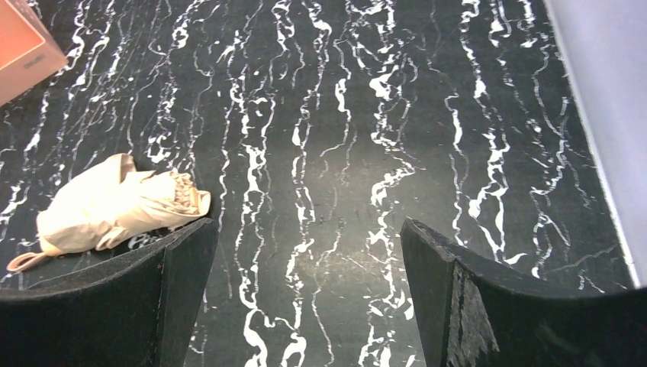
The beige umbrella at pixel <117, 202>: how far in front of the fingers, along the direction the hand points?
It's 5.0 inches.
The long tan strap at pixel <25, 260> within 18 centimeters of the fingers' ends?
Nope.
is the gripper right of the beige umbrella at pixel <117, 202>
Yep.
